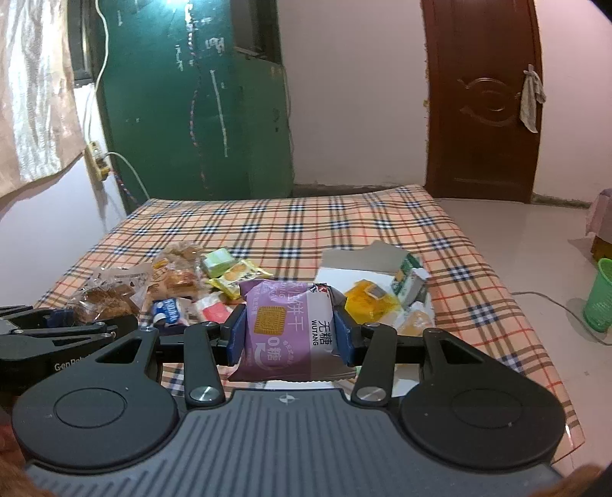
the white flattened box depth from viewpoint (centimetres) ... 45
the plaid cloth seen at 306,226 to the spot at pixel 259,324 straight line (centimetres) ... 50
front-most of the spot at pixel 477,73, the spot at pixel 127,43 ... spot at pixel 127,43
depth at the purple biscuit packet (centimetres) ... 12
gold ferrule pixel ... Not in frame
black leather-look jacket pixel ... Not visible
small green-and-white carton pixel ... 409,281
